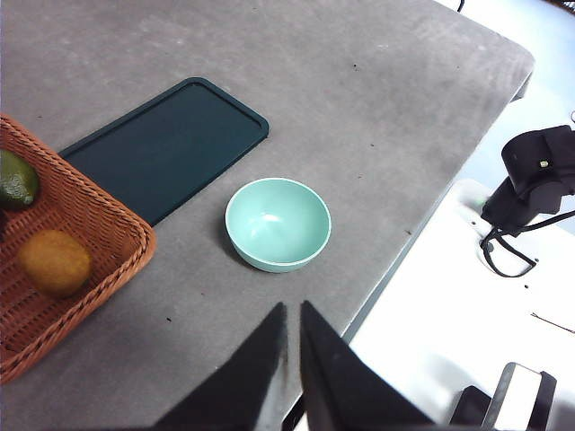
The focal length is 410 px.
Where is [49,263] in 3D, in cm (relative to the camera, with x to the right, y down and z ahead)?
(-23.0, 4.5, 38.5)

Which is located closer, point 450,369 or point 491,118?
point 450,369

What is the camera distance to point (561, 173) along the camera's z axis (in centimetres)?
44.4

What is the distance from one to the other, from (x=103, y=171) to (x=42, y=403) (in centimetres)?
27.2

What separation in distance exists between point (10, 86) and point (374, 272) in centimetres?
56.8

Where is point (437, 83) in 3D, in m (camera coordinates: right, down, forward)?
(0.261, -0.244, 0.750)

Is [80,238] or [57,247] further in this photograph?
[80,238]

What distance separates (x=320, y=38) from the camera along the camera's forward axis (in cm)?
77.3

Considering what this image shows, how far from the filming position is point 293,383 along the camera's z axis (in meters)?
0.412

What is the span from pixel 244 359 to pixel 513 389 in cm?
31.1

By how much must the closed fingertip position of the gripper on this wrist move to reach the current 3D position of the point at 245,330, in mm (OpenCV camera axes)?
(-53, 93, 313)

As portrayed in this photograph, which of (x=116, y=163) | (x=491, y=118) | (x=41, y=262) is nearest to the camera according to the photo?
(x=41, y=262)

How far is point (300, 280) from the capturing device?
0.480 m

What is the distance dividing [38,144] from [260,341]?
1.527 feet

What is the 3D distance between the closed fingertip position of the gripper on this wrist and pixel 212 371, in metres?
0.321

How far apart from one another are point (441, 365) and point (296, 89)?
46.6 centimetres

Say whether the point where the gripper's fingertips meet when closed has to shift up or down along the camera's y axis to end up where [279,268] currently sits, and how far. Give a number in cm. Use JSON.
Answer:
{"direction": "down", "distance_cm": 3.0}

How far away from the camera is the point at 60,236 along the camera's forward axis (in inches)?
16.13

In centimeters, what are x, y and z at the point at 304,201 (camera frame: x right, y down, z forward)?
(1.2, -1.8, 50.4)

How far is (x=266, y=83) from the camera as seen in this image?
2.212 ft

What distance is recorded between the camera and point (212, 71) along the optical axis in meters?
0.670

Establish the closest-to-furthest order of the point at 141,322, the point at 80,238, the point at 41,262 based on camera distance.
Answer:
1. the point at 41,262
2. the point at 141,322
3. the point at 80,238

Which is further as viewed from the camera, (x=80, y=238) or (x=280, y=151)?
(x=280, y=151)

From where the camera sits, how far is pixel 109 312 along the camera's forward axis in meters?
0.424

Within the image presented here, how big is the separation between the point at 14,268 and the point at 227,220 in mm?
224

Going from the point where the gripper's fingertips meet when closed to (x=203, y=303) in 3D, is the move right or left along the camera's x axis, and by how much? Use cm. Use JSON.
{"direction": "left", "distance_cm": 10.0}

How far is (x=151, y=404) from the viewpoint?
38.2 cm
